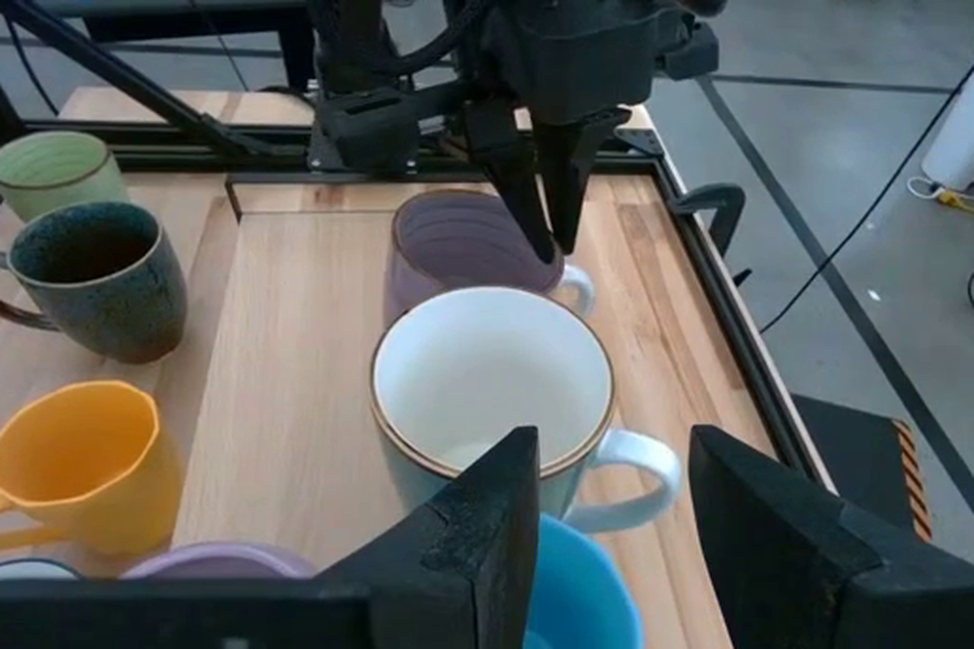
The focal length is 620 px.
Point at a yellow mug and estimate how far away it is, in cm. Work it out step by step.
Location: (83, 470)
Opposite edges: (72, 385), (72, 538)
Size in the image = 538 - 385 = 153 px
Actual size ≈ 9.6 cm
Depth = focal length · actual size / size in the image = 620 · 9.6 / 153 = 38.9 cm
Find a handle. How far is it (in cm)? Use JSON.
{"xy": [633, 449], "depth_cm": 24.2}
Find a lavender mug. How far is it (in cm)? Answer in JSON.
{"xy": [461, 248], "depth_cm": 33.4}
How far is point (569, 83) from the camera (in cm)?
22.6
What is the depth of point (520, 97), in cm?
26.7
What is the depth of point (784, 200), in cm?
227.4
